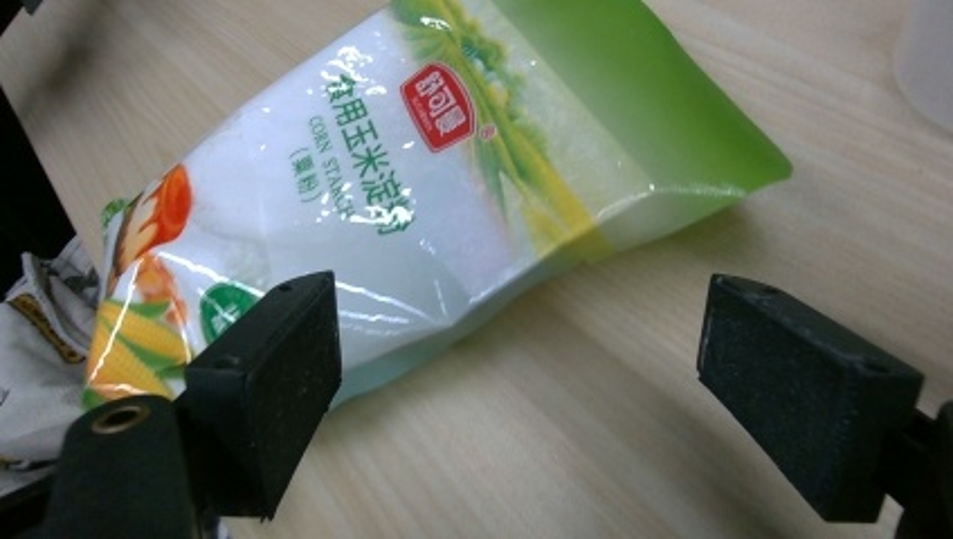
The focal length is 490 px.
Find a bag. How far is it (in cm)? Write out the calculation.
Position in the image: (428, 192)
Endpoints: (94, 344), (677, 43)
Apparent span = sqrt((677 - 94)^2 + (344 - 43)^2) = 656 px
Physical span ≈ 19.2 cm
Depth = focal length * physical span / apparent span = 490 * 19.2 / 656 = 14.3 cm
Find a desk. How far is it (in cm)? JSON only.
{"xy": [585, 427], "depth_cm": 13.3}
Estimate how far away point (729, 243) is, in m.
0.131
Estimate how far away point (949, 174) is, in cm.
11.5
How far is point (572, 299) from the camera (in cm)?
14.4
